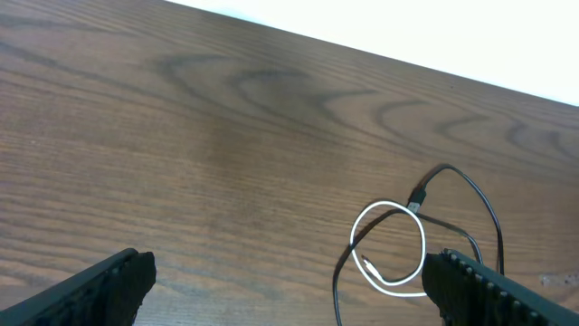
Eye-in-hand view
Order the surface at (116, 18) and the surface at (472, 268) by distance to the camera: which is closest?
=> surface at (472, 268)
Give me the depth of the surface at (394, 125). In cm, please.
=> 42.3
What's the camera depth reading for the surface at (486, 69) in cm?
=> 46.4
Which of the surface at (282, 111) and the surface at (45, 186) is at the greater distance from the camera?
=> surface at (282, 111)
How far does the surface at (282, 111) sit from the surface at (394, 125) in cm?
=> 16.5
